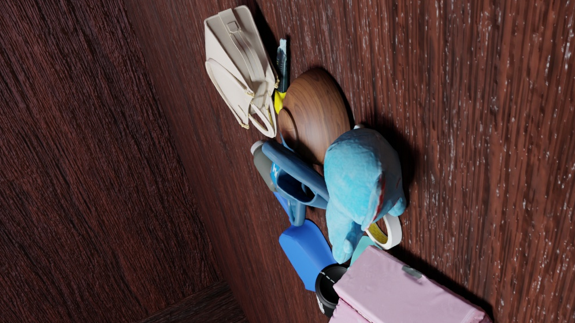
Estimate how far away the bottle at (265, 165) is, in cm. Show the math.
Edge pixels: (258, 140), (271, 191)
Actual size: about 10.7 cm
Size in the image = sqrt((271 - 258)^2 + (191 - 140)^2) = 53 px
Focal length: about 530 px
Depth = focal length * actual size / size in the image = 530 * 10.7 / 53 = 107.0 cm
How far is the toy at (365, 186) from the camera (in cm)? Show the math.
Edge pixels: (332, 143), (350, 258)
Actual size: about 14.7 cm
Size in the image = sqrt((350 - 332)^2 + (258 - 143)^2) = 116 px
Depth = focal length * actual size / size in the image = 530 * 14.7 / 116 = 67.2 cm
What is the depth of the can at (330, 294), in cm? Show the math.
Edge pixels: (340, 264), (326, 316)
Actual size: about 9.8 cm
Size in the image = sqrt((340 - 326)^2 + (316 - 264)^2) = 54 px
Depth = focal length * actual size / size in the image = 530 * 9.8 / 54 = 96.2 cm
